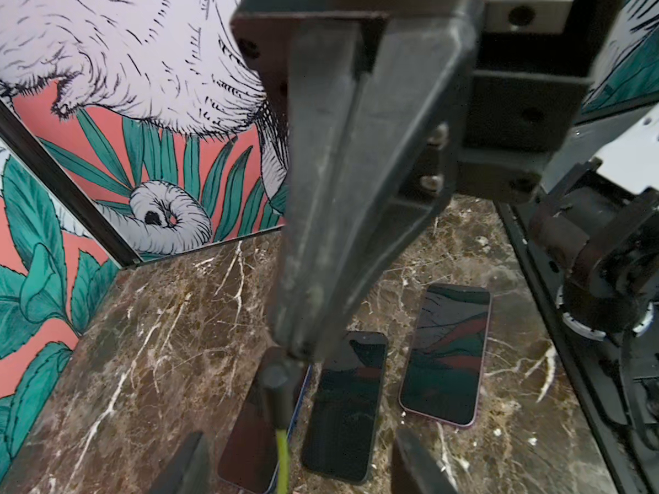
the spot at pixel 618,210 z distance from camera	28.4 cm.
the spot at pixel 259,312 rearward offset from the spot at pixel 515,452	20.5 cm.
the spot at pixel 69,196 camera range	69.1 cm.
camera proximity the spot at pixel 527,156 vs the spot at pixel 429,331	The spot at pixel 527,156.
range to the spot at pixel 433,207	12.3 cm.
Euclidean the spot at pixel 515,452–the spot at pixel 429,331	12.8 cm.
straight-line distance the spot at pixel 259,312 to the spot at pixel 618,210	41.7 cm.
